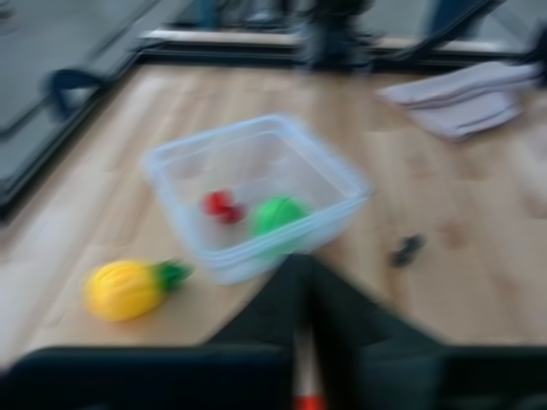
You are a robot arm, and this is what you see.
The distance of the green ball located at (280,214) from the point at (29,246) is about ten inches.
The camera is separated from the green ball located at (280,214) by thirteen inches.
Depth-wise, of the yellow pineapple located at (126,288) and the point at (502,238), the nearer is the yellow pineapple located at (126,288).
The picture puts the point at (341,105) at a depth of twenty-three inches.
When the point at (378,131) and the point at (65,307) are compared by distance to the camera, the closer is the point at (65,307).
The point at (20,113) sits ninety-seven inches from the camera.
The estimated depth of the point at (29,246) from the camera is fourteen inches.
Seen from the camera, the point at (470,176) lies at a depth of eighteen inches.
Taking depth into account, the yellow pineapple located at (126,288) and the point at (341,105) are seventeen inches apart.
